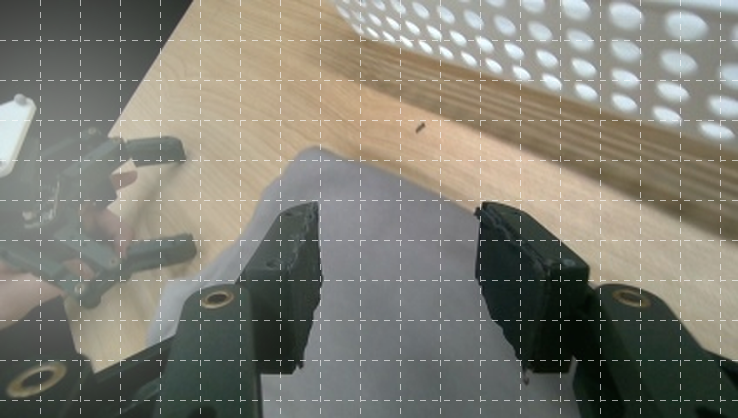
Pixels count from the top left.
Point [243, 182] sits 27cm from the camera.
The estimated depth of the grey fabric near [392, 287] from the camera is 16cm.
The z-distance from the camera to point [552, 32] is 13cm.
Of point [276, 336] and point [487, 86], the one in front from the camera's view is point [276, 336].
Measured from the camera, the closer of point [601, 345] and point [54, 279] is point [601, 345].
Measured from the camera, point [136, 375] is 6cm away.
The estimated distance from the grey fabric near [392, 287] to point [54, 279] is 21cm.
